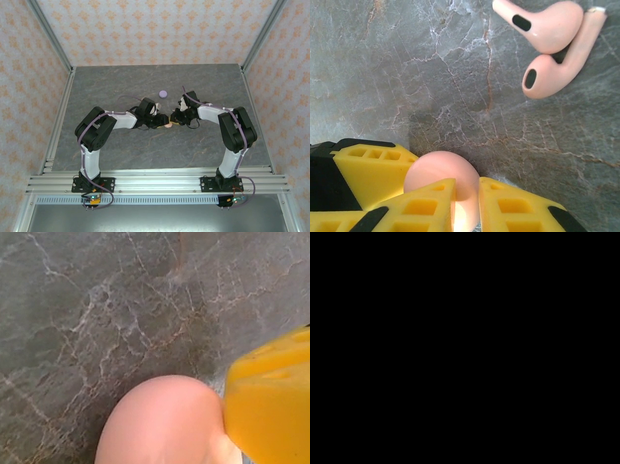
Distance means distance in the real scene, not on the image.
Can you estimate how far point <27, 339> is from point <263, 262>?
3.8 inches
Estimate the real-world distance between point <10, 386> and point <71, 336>.
0.7 inches
Report the point-to-point distance between point <147, 373> and point <113, 355>.
0.5 inches
